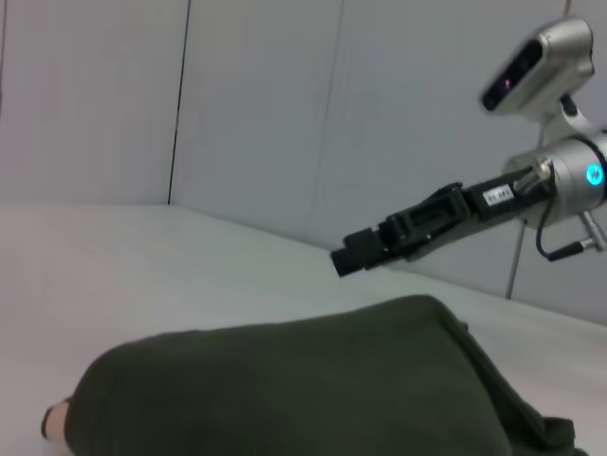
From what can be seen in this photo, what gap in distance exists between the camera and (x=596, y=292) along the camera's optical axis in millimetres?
813

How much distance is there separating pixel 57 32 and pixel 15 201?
0.309 m

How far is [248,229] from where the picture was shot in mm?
1161

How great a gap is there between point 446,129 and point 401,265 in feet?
0.770

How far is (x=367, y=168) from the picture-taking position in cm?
102.6

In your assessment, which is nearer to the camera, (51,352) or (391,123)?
(51,352)

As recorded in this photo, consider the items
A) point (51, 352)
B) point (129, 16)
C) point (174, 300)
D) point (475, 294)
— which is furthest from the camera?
point (129, 16)

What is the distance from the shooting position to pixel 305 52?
109.2cm

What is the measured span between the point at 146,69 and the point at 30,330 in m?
0.828

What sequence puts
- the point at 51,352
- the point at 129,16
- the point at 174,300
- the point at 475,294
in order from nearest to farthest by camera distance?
the point at 51,352, the point at 174,300, the point at 475,294, the point at 129,16

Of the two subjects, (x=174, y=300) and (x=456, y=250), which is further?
(x=456, y=250)

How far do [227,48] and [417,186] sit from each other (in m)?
0.515

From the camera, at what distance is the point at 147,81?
120.4 cm

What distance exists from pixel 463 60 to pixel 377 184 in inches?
9.57

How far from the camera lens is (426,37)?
948 mm

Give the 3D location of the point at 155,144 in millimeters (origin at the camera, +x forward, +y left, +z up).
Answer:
(1256, 308, 189)

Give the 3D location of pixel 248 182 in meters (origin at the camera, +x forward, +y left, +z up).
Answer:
(1.194, 0.102, 0.102)

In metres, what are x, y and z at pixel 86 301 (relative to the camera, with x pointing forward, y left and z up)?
(0.578, 0.209, -0.069)

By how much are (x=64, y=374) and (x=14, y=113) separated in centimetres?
74.1

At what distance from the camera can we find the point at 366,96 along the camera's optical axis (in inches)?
40.15

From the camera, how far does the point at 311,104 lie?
1.090m

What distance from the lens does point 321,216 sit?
109.0 centimetres

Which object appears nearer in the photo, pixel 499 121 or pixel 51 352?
pixel 51 352
